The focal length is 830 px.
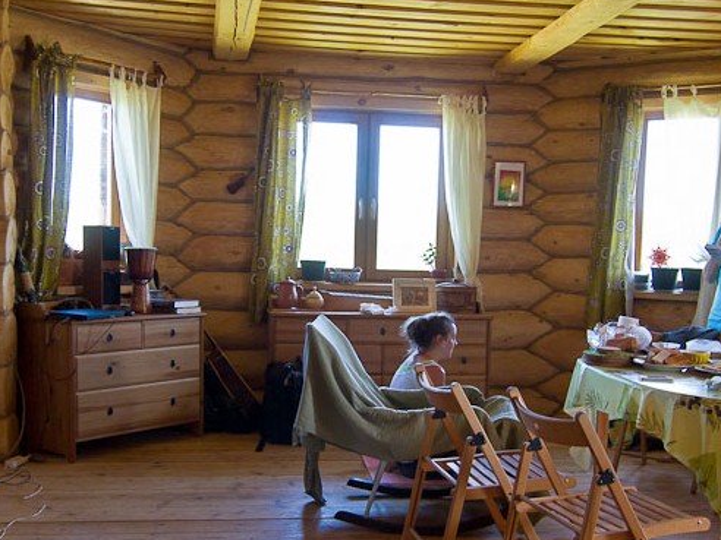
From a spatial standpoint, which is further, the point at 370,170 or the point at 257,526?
the point at 370,170

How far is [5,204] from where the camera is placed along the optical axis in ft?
15.6

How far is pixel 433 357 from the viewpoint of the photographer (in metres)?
3.91

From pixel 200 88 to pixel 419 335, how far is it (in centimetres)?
307

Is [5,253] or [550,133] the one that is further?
[550,133]

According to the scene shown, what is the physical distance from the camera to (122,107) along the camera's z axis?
18.1 feet

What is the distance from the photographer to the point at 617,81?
6252mm

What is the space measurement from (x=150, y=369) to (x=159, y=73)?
2098mm

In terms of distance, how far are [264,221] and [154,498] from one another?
8.06ft

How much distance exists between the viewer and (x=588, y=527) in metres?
2.46

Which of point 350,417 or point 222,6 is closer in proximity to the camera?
point 350,417

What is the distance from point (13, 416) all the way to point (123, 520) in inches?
61.1

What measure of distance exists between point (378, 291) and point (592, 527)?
396 cm

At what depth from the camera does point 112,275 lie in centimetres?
521

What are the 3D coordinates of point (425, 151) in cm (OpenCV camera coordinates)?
(51, -92, 647)

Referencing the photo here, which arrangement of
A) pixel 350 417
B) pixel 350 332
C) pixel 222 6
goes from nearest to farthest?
pixel 350 417, pixel 222 6, pixel 350 332

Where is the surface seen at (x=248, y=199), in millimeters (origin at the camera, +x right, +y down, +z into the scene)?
(-831, -518, 6135)

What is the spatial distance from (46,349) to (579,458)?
3.11 m

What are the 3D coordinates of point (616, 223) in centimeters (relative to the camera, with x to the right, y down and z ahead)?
(188, -34, 610)

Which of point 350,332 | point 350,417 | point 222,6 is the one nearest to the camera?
point 350,417

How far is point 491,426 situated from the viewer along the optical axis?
3.46 metres

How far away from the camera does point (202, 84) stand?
6.06 metres

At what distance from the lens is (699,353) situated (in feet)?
11.8
